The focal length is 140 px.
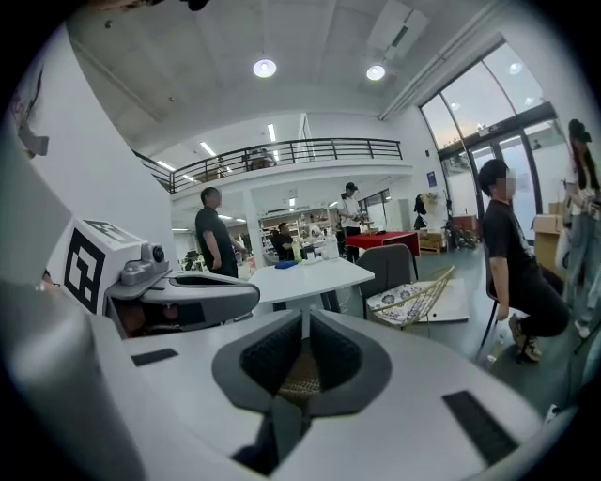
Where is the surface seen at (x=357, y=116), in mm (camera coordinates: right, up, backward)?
(1860, 4267, -3778)

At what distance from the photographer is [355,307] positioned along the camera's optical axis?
1.511 meters

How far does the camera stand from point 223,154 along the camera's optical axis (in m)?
3.430

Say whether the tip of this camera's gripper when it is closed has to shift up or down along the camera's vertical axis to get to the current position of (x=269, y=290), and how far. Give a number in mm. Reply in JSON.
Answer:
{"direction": "down", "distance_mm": 195}

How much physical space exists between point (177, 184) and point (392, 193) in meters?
7.818

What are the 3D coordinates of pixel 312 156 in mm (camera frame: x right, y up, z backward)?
(258, 2444, -3745)

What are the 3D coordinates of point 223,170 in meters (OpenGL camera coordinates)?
(-2.363, 2.086, -3.634)

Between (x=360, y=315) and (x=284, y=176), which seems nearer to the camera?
(x=360, y=315)

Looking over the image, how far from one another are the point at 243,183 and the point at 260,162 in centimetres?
89.9

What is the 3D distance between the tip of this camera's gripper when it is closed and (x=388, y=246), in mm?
902

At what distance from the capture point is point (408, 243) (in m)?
1.655

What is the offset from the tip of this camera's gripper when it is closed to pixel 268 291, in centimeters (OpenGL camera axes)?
(-16.5, -19.6, -54.8)

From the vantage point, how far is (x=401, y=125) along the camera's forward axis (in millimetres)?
3411

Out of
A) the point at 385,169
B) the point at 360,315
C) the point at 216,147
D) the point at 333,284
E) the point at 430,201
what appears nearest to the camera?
the point at 333,284

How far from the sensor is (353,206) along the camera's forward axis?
8.820 feet

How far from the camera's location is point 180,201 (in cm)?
315.5

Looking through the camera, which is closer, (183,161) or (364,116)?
(364,116)

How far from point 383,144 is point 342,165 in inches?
80.71

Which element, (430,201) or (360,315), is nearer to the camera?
(360,315)

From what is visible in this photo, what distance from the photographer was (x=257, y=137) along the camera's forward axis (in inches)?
199.52

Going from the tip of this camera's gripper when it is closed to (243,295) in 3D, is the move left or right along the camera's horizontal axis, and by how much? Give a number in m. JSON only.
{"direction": "left", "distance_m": 0.048}

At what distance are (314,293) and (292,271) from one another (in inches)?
15.73

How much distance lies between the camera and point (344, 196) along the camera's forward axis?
2.719 metres

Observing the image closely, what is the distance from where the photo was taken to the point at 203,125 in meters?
3.130

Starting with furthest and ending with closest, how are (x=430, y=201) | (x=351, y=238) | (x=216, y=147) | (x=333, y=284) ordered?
1. (x=216, y=147)
2. (x=430, y=201)
3. (x=351, y=238)
4. (x=333, y=284)

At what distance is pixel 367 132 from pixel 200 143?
6.257m

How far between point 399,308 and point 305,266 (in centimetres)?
66.9
